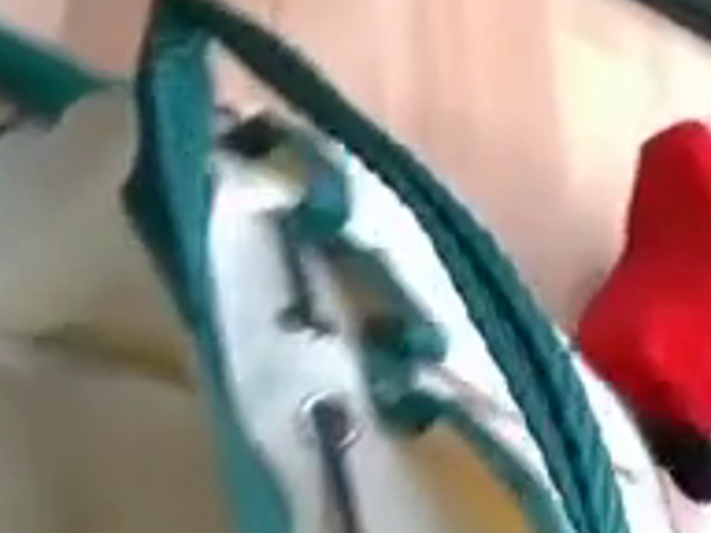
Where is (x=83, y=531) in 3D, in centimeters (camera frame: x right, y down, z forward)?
(-5.0, 5.0, 22.8)

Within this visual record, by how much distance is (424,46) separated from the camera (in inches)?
18.42

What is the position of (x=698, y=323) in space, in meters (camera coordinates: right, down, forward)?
(0.107, 0.018, 0.364)

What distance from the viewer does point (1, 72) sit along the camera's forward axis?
0.337m

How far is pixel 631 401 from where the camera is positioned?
1.162 ft

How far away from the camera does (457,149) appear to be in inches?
17.38

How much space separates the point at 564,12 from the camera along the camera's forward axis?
53.9 cm

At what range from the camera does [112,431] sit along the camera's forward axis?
0.232 meters

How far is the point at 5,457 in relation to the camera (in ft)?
0.770

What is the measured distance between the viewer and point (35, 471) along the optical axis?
0.765ft

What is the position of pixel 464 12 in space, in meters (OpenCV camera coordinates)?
(0.046, -0.101, 0.497)

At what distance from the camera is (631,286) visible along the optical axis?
389mm
